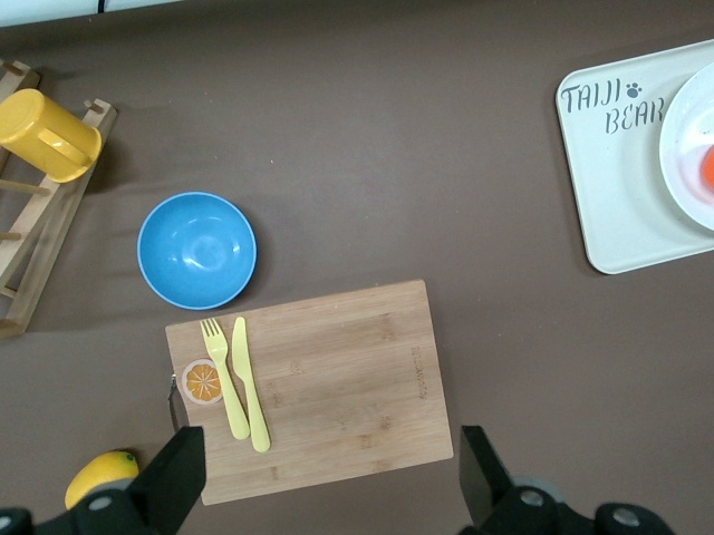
Operator: Measuring sideways from the plate at (196, 251), which edge of the frame, right or left, could a ruler reach only in the longest distance?
(1) left (2) right
Robot: 2
Operator: Is it false that the plate at (196, 251) is bigger than the orange at (202, 385) in real life?
(1) yes (2) no
Robot: 2
